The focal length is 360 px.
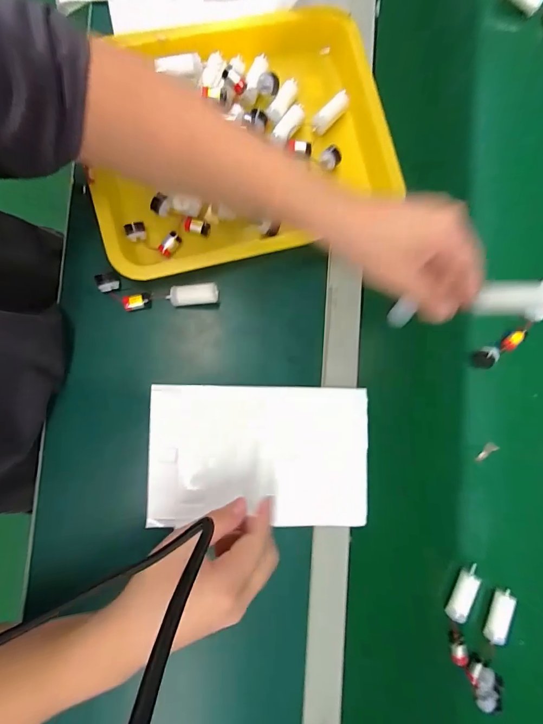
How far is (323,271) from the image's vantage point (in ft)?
1.431

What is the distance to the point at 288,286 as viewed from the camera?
17.50 inches

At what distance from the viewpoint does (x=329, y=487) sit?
0.390 metres

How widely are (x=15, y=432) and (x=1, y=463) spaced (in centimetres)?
2.7

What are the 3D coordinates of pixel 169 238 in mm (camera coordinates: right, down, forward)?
(-110, -133, 386)

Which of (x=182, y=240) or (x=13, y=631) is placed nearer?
(x=13, y=631)

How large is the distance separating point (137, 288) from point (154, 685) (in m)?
0.360

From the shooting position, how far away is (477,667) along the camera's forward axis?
1.307 ft

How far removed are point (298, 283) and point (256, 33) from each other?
0.917 feet

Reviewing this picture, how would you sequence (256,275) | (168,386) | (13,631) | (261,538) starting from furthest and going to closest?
(256,275) → (168,386) → (261,538) → (13,631)

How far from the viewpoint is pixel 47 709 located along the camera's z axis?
27.2 cm

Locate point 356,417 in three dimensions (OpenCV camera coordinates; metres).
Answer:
(0.095, 0.062, 0.401)

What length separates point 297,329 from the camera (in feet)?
1.500

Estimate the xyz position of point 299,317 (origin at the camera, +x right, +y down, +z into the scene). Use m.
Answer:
(0.036, -0.057, 0.455)

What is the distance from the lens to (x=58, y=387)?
1.194ft

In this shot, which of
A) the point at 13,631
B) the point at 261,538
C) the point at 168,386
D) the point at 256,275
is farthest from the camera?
the point at 256,275

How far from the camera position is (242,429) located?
39.2 centimetres

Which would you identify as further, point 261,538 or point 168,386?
point 168,386

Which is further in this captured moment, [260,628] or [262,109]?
[260,628]

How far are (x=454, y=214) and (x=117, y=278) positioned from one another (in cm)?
32.6

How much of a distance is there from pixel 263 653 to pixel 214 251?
490 mm

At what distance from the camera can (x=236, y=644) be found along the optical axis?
1.492 feet

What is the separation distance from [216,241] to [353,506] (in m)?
0.329
